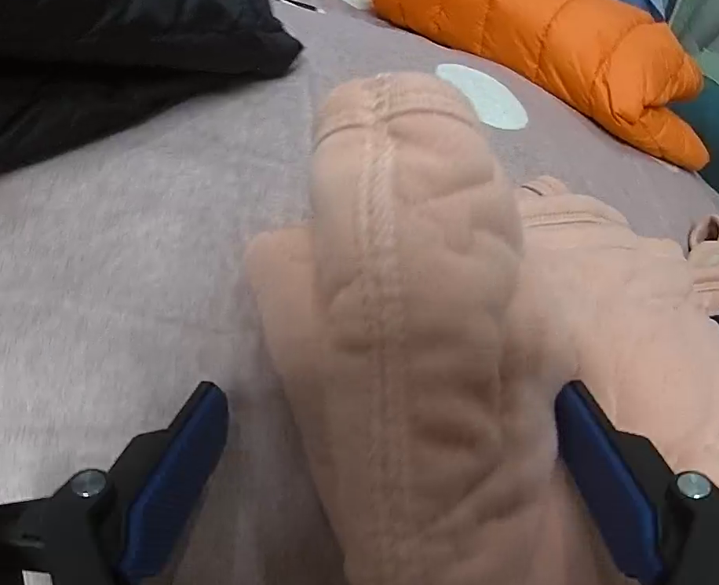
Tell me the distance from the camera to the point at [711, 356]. ~129 mm
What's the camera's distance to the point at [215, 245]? ~154 mm
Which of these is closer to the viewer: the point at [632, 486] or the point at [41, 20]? The point at [632, 486]
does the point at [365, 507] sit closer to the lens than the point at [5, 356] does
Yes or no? Yes
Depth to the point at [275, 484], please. ~123 mm
